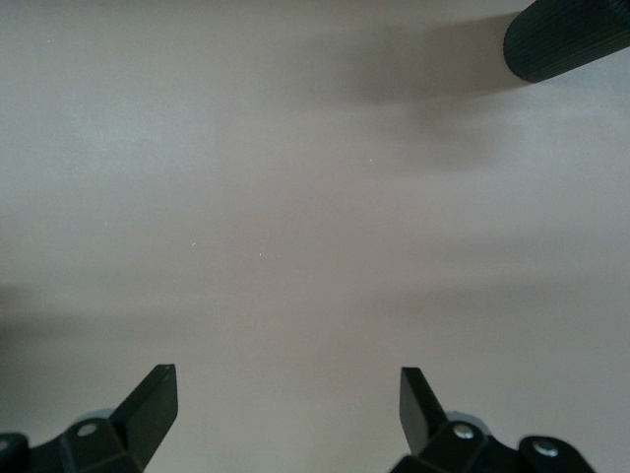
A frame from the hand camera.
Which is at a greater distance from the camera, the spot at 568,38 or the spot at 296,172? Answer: The more distant is the spot at 296,172.
